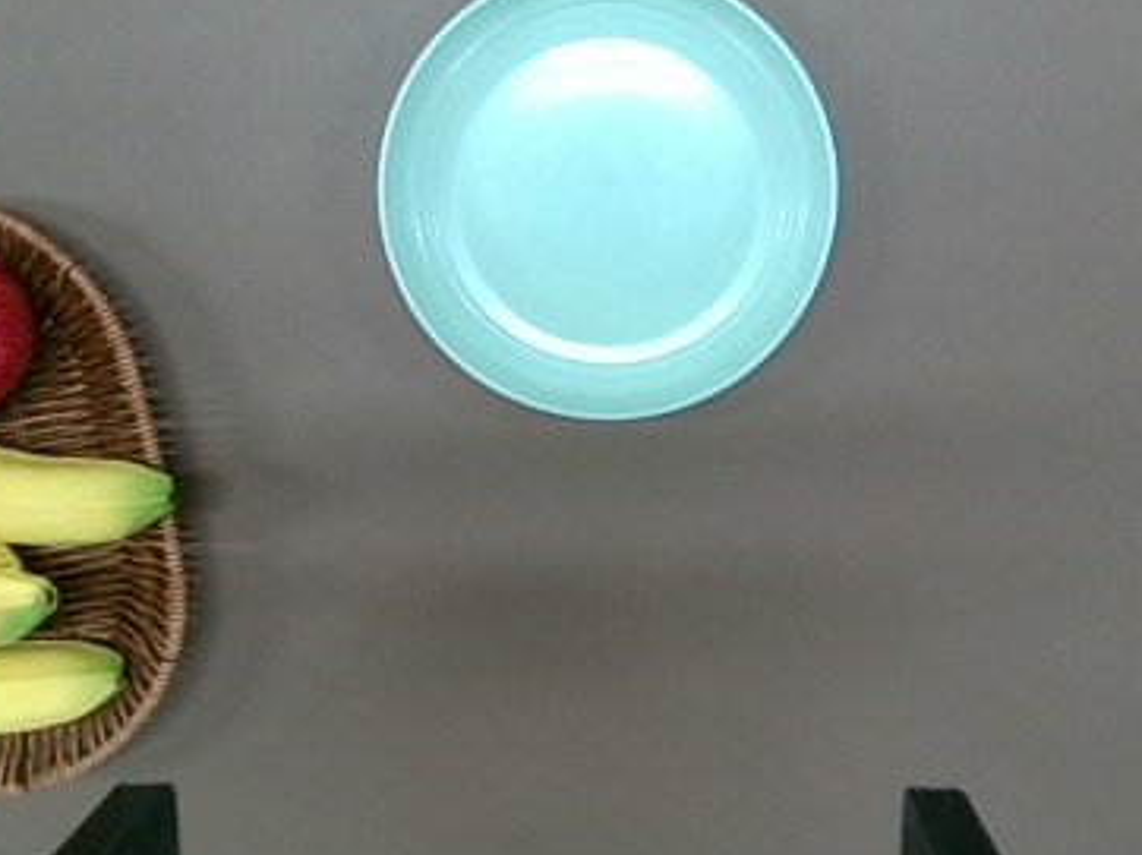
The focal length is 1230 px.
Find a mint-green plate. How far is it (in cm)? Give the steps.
Pixel: (604, 187)
Endpoints: (426, 45), (786, 333)
Size in pixels = √((786 − 426)² + (333 − 45)²) = 461 px
Actual size ≈ 19.7 cm
Distance = focal length × actual size ÷ size in pixels = 1230 × 19.7 ÷ 461 = 52.6 cm
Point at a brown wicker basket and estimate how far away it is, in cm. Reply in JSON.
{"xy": [108, 421], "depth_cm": 54.5}
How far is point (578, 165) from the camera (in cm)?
54.2
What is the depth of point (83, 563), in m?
0.56
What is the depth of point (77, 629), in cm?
56.6
